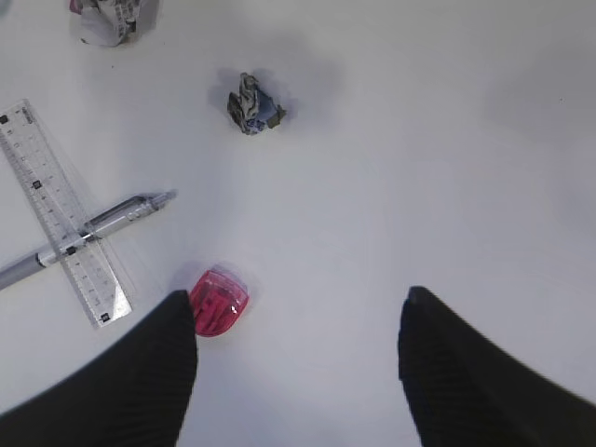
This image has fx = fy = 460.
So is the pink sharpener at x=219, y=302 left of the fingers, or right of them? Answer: left
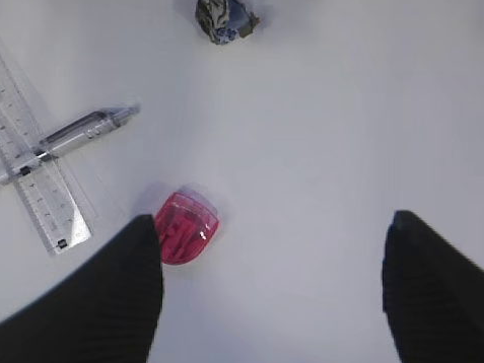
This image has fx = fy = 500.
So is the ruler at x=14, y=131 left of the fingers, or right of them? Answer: left
